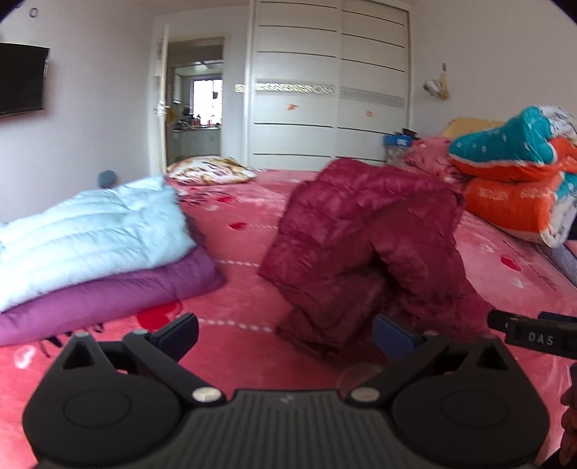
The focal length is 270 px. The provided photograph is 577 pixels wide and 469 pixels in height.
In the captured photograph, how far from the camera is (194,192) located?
3.209ft

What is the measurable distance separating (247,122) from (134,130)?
1187mm

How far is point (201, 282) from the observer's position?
0.406 metres

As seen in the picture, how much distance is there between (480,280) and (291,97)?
7.605 feet

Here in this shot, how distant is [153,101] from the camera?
235.1 centimetres

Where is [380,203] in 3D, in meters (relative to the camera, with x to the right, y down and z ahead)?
(0.149, -0.078, 0.406)

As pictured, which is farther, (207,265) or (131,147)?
(131,147)

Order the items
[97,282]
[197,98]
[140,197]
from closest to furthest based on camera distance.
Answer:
1. [97,282]
2. [140,197]
3. [197,98]

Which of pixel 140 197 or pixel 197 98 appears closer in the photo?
pixel 140 197

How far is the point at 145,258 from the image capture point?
1.147ft

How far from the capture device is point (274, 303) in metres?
0.418

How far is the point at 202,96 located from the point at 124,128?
1.381 metres

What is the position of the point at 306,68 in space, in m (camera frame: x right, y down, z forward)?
(0.184, -1.720, 2.083)

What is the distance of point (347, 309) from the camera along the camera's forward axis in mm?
319

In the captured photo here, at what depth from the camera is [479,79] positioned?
1211 mm

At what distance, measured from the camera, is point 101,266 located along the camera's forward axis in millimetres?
297

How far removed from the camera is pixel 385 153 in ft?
7.850

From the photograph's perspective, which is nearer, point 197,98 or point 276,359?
point 276,359

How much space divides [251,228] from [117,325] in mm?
415

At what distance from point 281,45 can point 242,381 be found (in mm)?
2692

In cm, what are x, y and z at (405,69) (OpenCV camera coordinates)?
(119.6, -184.2, 205.3)

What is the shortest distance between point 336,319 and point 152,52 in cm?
336.4

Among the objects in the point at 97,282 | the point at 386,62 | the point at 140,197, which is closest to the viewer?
the point at 97,282
